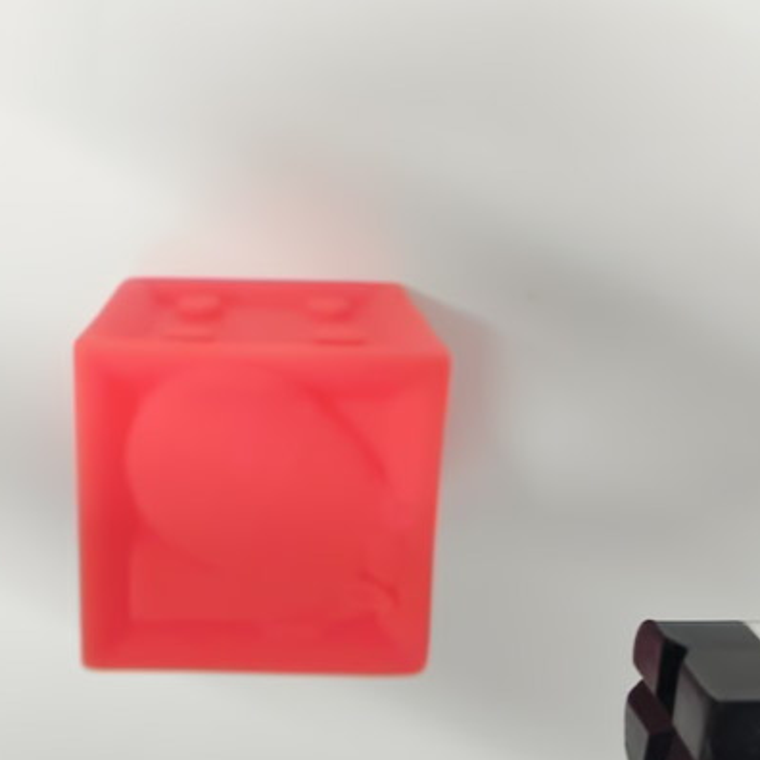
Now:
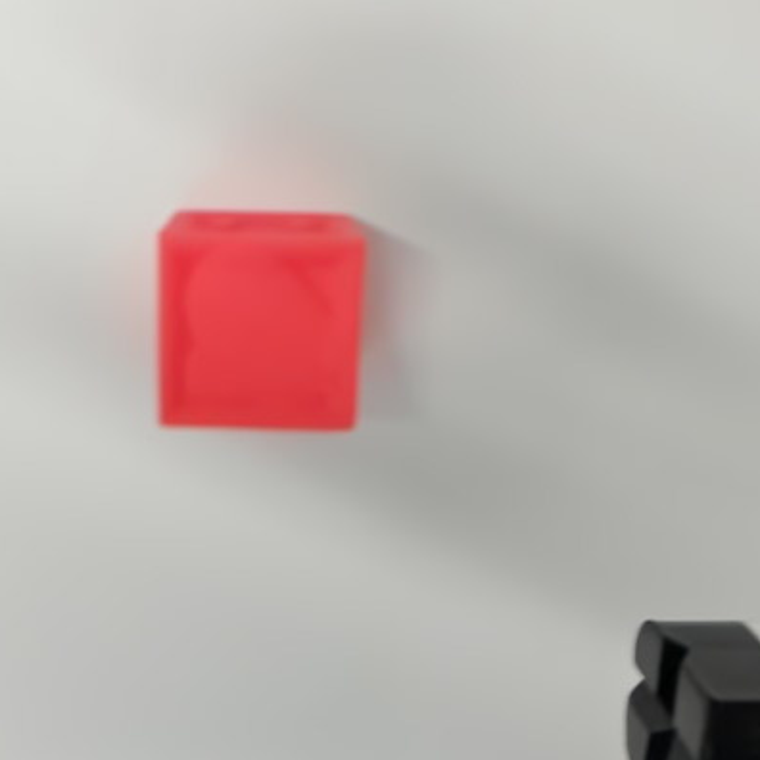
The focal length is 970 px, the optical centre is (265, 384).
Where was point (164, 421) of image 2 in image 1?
[92, 661]
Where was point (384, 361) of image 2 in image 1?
[457, 508]
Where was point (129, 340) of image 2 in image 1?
[56, 479]
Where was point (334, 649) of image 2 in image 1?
out of view
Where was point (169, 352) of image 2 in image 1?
[99, 548]
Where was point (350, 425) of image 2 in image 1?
[421, 666]
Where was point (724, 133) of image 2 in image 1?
out of view
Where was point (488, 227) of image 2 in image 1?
[626, 300]
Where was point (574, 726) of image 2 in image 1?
out of view
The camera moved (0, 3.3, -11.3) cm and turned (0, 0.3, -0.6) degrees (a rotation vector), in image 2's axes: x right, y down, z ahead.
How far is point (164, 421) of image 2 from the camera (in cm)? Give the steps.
Match in image 1: (92, 661)
Lens distortion: small
Without the rotation = (92, 661) rotated by (0, -0.3, 0.6) degrees = (84, 659)
Disparity in y = 659 − 421 = 238 px
Pixels from centre = 659 − 384 = 275 px
Depth = (focal length × move down − pixels from centre × move ahead) / disparity = (970 × 3.3 − 275 × (-11.3)) / 238 = (3201 − (-3107.5)) / 238 = 6308.5 / 238 = 26.5 cm
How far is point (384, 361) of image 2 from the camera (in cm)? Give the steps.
Match in image 1: (457, 508)
Lens distortion: small
Without the rotation = (457, 508) rotated by (0, -0.3, 0.6) degrees = (450, 510)
Disparity in y = 510 − 361 = 149 px
Pixels from centre = 510 − 384 = 126 px
Depth = (focal length × move down − pixels from centre × move ahead) / disparity = (970 × 3.3 − 126 × (-11.3)) / 149 = (3201 − (-1423.8)) / 149 = 4624.8 / 149 = 31.0 cm
